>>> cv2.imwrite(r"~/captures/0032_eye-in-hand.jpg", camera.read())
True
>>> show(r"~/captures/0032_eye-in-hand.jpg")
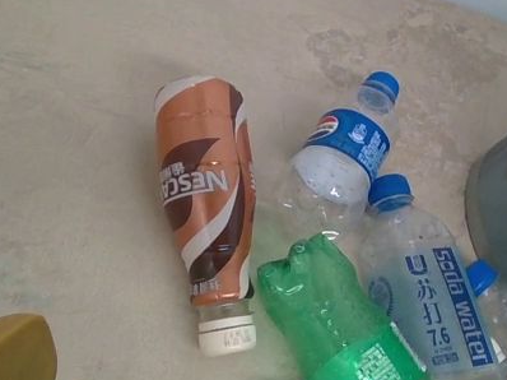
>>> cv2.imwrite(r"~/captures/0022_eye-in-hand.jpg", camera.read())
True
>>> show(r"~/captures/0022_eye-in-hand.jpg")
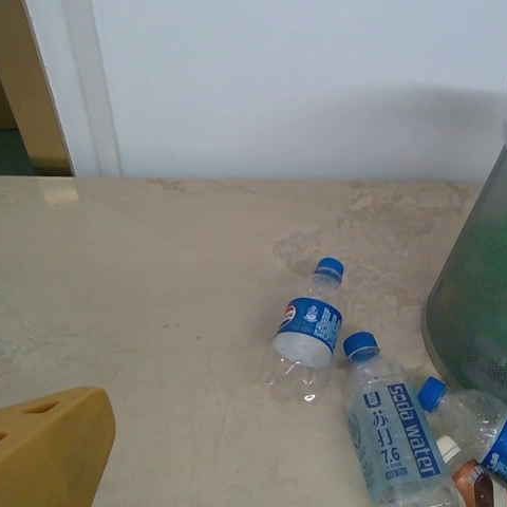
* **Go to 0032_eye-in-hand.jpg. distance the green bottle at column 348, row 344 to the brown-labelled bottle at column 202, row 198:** 11cm
